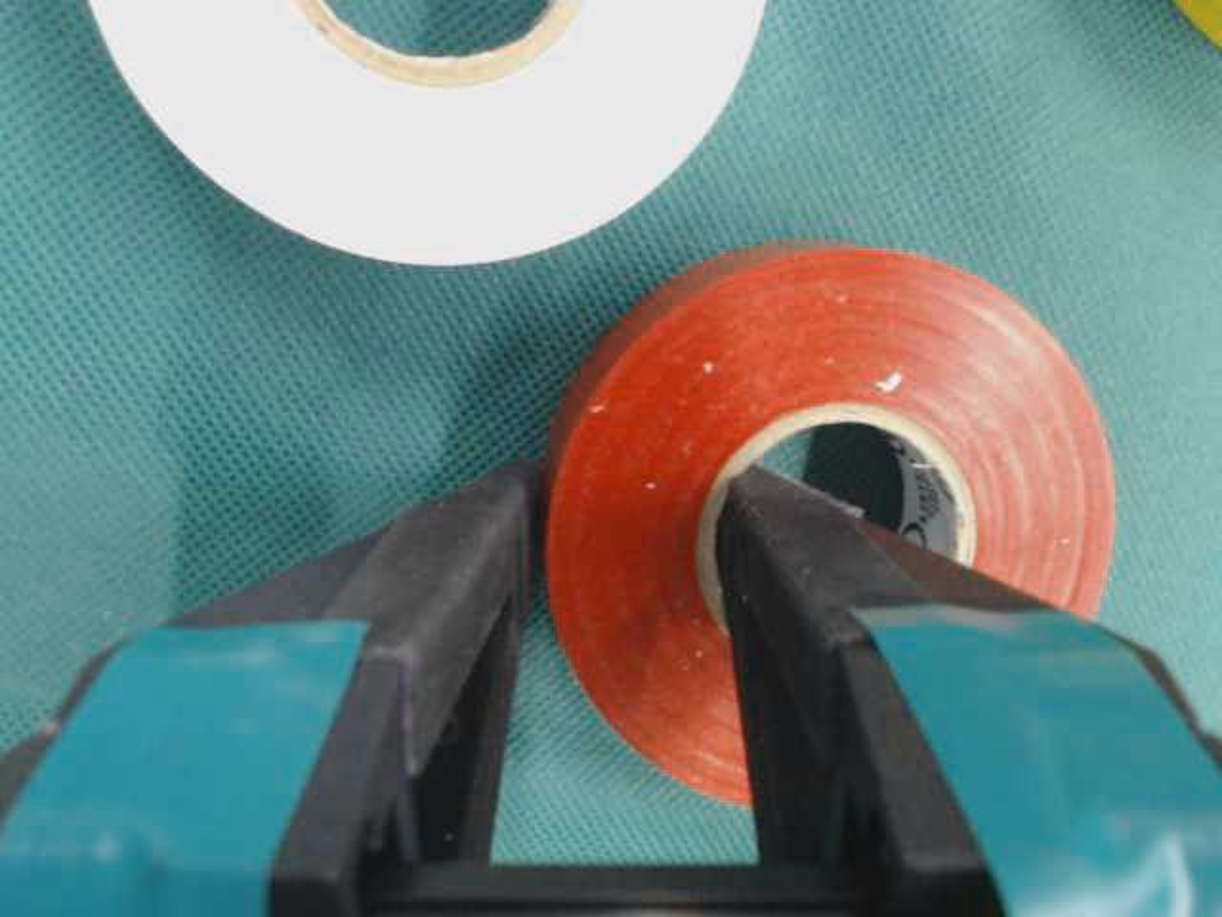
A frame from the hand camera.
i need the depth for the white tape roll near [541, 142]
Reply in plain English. Estimated at 13.5 cm.
